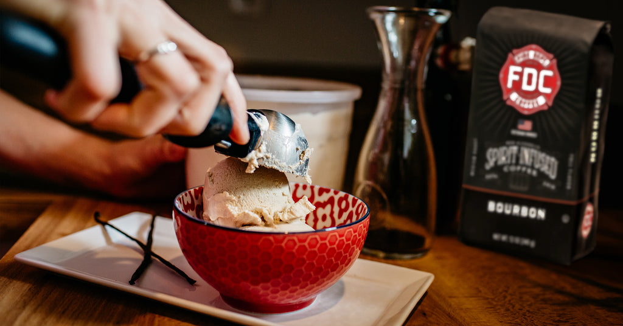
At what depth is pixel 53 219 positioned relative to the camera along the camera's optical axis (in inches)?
28.2

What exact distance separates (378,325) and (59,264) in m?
0.35

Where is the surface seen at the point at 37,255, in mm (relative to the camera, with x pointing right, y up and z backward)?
(-302, -102, -538)

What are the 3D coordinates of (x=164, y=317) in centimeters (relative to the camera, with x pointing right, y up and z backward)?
(-14, -14, -46)

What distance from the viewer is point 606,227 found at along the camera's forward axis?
82cm

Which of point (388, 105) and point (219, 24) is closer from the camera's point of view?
point (388, 105)

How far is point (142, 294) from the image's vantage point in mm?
467

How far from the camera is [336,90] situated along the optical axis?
31.7 inches

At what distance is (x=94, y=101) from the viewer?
303mm

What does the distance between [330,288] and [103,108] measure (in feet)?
1.02

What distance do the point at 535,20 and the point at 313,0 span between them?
0.49m

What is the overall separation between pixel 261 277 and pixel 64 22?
0.25m

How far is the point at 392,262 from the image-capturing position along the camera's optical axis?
0.65m

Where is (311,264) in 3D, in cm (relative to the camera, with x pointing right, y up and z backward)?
(0, -9, -43)

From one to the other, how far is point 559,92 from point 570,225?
0.17m

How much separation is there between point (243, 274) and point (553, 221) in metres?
0.44

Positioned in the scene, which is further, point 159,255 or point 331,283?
point 159,255

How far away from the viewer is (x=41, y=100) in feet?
3.36

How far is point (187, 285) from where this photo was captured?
1.69 ft

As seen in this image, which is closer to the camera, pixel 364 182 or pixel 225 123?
pixel 225 123

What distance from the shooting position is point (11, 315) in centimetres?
44

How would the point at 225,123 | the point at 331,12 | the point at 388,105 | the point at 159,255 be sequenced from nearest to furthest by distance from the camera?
the point at 225,123 → the point at 159,255 → the point at 388,105 → the point at 331,12

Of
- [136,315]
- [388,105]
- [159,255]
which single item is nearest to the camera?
[136,315]
